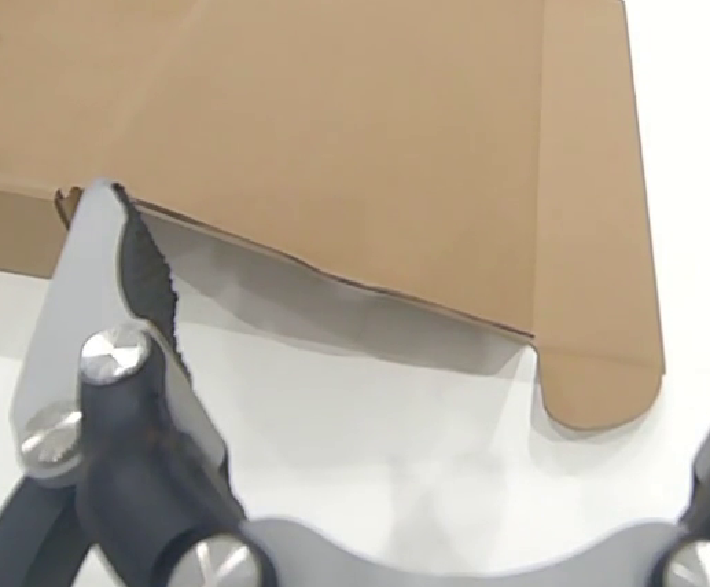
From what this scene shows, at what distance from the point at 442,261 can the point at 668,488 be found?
136 millimetres

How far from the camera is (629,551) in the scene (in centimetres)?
6.4

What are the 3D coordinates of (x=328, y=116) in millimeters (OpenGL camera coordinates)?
(-13, 87, -326)

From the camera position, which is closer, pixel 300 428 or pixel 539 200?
pixel 300 428

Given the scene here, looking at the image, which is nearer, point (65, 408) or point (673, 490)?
point (65, 408)

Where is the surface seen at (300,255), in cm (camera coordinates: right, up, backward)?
(-2.2, 1.6, -28.5)

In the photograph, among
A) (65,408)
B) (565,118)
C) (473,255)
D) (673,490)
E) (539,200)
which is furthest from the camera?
(565,118)

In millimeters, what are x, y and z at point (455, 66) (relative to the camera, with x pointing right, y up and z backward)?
(59, 133, -376)

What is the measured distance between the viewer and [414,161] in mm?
332

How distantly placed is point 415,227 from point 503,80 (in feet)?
0.452

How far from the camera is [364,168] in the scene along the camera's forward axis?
1.044 ft

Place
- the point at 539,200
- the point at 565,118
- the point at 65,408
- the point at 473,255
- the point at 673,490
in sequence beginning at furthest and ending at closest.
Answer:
the point at 565,118 > the point at 539,200 > the point at 473,255 > the point at 673,490 > the point at 65,408

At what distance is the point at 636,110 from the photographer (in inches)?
15.49

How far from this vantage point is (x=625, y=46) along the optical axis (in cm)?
42.4

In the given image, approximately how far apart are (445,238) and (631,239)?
10.8 cm

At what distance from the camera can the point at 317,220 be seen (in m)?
0.297

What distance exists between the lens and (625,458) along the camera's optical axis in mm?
285

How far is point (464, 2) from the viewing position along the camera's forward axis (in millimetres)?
412

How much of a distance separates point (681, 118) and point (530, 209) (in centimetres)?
14.6

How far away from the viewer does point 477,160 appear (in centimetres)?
34.6

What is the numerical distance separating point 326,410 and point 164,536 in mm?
224

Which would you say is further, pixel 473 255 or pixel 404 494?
pixel 473 255

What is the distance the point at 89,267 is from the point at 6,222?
0.708ft
